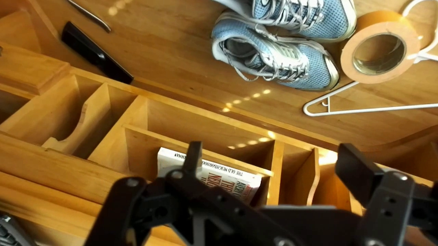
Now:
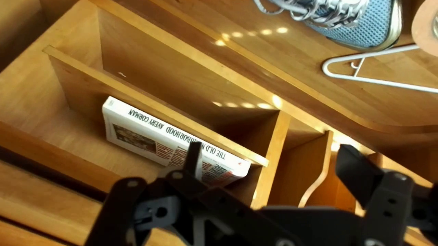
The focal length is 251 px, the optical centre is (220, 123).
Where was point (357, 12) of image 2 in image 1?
[304, 68]
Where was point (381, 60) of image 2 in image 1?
[341, 96]
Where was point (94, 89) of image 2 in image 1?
[150, 145]
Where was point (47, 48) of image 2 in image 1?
[123, 124]
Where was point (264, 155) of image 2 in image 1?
[269, 169]
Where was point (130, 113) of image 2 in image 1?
[175, 155]
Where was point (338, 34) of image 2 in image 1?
[300, 84]
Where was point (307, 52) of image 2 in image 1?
[288, 102]
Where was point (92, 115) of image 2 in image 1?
[146, 167]
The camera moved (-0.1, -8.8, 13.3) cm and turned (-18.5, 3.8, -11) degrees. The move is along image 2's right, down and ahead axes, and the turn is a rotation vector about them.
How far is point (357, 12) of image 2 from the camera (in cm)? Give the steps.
Match in image 1: (304, 68)
Lens distortion: small
Without the rotation = (304, 68) rotated by (18.5, -3.8, 11) degrees = (313, -5)
Parallax in x = 313 - 357 = -44 px
Pixels from centre = 313 - 220 = 93 px
Depth = (focal length × move right - pixels from centre × move ahead) / parallax = (251 × (-0.1) - 93 × 13.3) / (-44) = (-25.1 - 1236.9) / (-44) = -1262 / (-44) = 28.7 cm
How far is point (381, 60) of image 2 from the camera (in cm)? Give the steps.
Match in image 1: (341, 96)
Lens distortion: small
Without the rotation = (341, 96) rotated by (18.5, -3.8, 11) degrees = (340, 35)
Parallax in x = 340 - 381 = -41 px
Pixels from centre = 340 - 220 = 120 px
Depth = (focal length × move right - pixels from centre × move ahead) / parallax = (251 × (-0.1) - 120 × 13.3) / (-41) = (-25.1 - 1596) / (-41) = -1621.1 / (-41) = 39.5 cm
